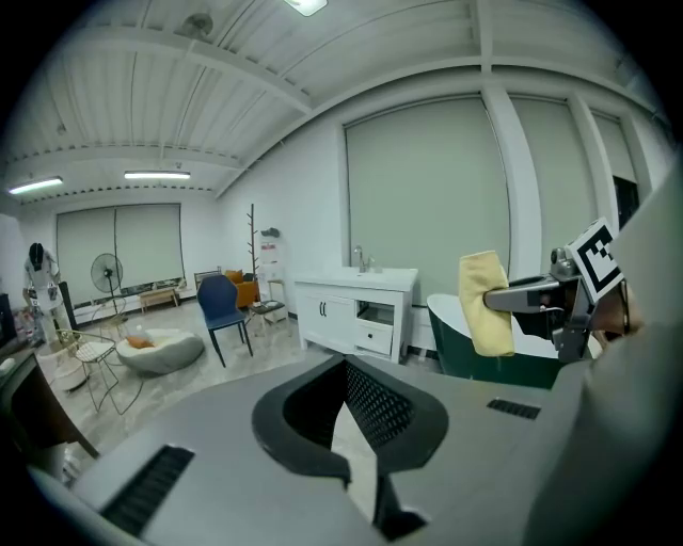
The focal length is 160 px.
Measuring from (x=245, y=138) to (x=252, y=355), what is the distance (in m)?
3.145

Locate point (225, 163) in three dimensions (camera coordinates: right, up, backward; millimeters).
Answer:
(-2152, 2054, -2255)

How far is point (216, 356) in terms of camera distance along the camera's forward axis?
135.7cm

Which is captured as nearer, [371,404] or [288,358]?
[371,404]

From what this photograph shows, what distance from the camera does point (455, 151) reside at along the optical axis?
42.37 inches

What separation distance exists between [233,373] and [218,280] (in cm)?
100.0

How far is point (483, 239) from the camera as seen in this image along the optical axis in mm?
1097

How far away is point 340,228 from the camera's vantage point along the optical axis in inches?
66.21

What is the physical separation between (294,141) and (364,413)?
2783mm

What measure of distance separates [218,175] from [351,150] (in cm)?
328.7

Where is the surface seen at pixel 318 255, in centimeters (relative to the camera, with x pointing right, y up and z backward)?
(-27.8, 22.4, -189.9)

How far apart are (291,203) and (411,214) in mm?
1536

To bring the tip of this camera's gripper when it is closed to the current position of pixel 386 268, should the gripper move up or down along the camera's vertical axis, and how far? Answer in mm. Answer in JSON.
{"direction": "up", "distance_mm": 114}

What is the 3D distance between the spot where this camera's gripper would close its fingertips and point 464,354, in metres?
0.873

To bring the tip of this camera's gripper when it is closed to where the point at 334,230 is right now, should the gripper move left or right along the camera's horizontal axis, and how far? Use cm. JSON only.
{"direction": "left", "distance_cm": 8.8}

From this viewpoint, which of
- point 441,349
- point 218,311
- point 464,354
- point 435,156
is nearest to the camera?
point 464,354

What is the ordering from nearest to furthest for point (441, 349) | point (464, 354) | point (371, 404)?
point (371, 404)
point (464, 354)
point (441, 349)

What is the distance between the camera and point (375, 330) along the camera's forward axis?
1096mm

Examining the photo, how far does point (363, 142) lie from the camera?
5.006ft

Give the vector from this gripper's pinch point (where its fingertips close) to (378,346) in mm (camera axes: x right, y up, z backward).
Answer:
(257, -472, -990)

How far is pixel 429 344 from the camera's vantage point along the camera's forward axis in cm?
137.7

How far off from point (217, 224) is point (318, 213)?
12.276ft

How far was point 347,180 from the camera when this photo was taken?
170.5 cm

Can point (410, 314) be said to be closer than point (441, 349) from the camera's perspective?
No

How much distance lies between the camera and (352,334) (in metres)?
1.205

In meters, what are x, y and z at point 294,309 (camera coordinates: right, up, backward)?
(-0.718, -0.537, -2.334)

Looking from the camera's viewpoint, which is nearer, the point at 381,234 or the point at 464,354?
the point at 464,354
